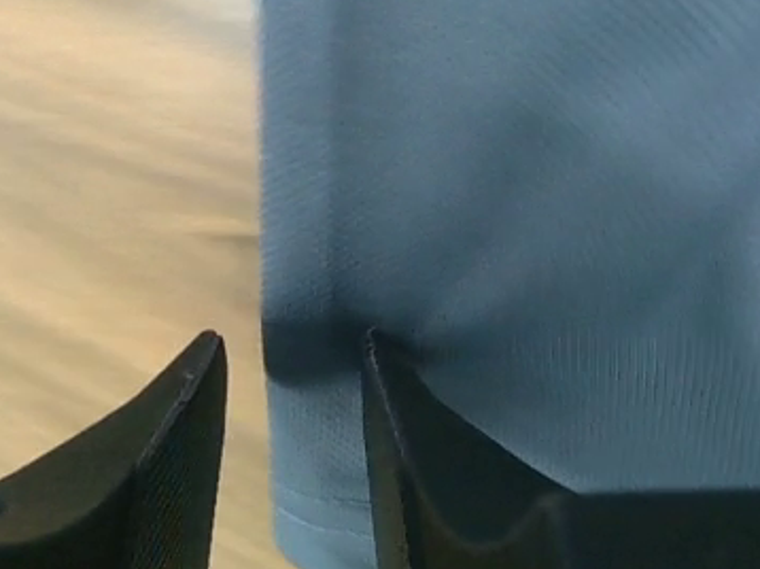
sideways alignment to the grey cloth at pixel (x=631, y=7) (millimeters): 43 to the right
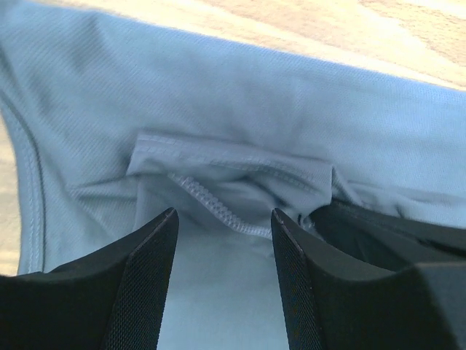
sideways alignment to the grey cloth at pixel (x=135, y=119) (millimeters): 47 to the left
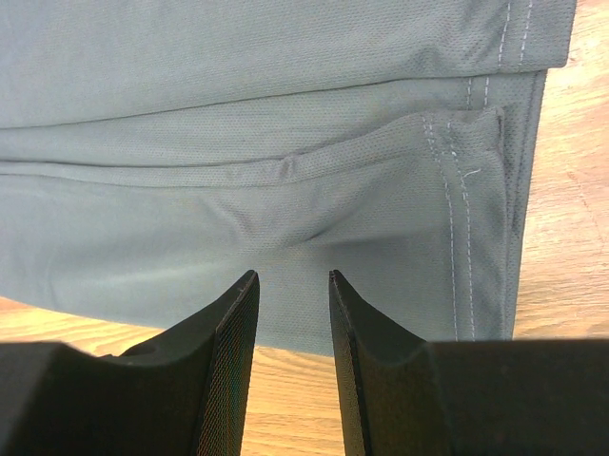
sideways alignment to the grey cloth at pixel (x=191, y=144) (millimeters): 51 to the left
